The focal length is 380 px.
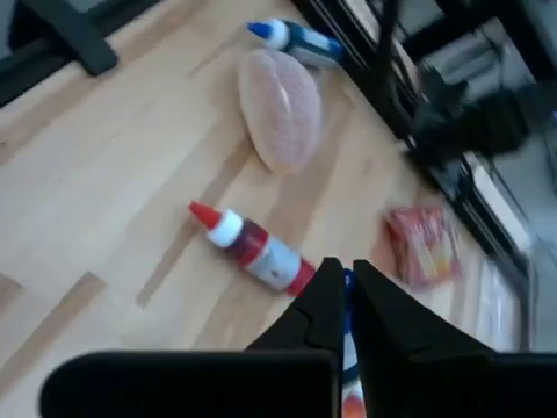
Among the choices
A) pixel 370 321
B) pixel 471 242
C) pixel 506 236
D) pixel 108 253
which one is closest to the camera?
pixel 370 321

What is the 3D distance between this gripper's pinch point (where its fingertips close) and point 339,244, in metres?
0.294

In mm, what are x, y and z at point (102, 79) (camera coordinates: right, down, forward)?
(-127, -94, 285)

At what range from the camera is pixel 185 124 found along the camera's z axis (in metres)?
0.318

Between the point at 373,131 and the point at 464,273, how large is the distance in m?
0.264

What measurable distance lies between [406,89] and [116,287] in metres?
0.472

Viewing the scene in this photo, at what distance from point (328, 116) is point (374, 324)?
0.396 m

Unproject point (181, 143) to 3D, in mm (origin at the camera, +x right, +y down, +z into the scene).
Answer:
(-77, -53, 312)

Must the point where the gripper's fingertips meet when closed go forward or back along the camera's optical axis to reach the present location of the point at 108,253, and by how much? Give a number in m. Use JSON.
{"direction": "forward", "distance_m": 0.149}

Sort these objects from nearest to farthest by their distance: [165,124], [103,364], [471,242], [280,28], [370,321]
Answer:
[103,364]
[370,321]
[165,124]
[280,28]
[471,242]

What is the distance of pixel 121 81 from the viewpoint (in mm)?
294

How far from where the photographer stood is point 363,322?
8.1 centimetres

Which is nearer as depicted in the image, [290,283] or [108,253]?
[108,253]

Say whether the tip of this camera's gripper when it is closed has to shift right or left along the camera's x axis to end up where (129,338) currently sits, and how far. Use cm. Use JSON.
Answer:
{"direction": "left", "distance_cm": 11.6}

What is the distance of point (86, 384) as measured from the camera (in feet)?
0.124

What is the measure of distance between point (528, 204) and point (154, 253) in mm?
3953

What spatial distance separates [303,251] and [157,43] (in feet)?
0.726

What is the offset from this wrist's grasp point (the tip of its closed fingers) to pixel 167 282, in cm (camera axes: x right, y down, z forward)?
(-9.8, 3.3, 16.8)

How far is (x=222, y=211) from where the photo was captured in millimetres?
318

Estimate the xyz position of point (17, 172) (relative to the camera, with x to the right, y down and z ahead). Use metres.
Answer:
(-0.155, -0.022, 0.238)

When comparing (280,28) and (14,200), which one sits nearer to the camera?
(14,200)

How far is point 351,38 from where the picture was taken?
1.592 feet

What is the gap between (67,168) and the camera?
0.838 feet

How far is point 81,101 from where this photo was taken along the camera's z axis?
0.892 ft

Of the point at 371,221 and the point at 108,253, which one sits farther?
the point at 371,221

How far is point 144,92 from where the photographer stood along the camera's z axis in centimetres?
30.4
